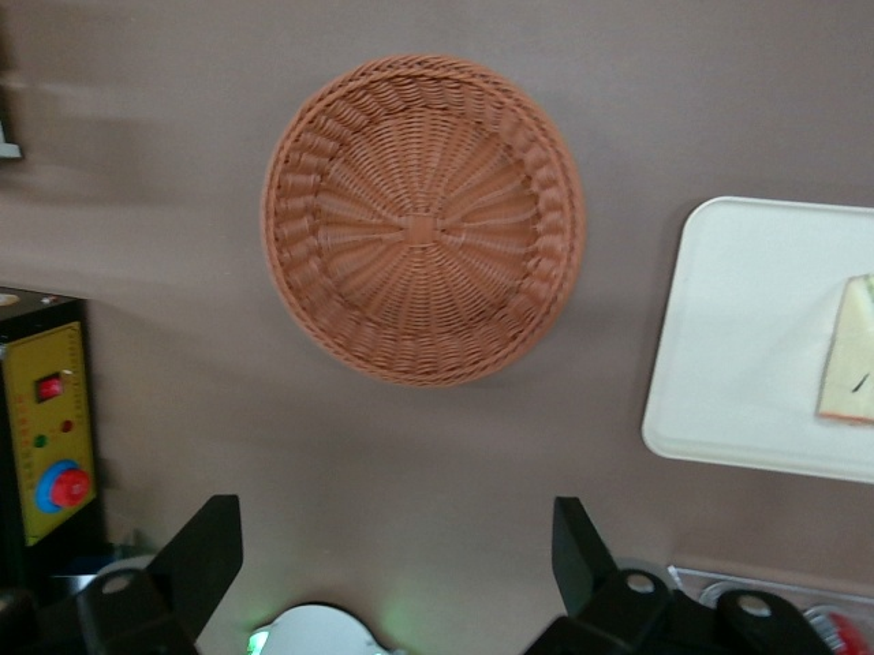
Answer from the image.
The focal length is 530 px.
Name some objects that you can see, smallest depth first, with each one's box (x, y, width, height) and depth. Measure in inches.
- white rectangular tray: [643, 196, 231, 286], 19.7 in
- brown wicker basket: [262, 56, 322, 330], 20.1 in
- yellow black control box: [0, 287, 105, 307], 22.8 in

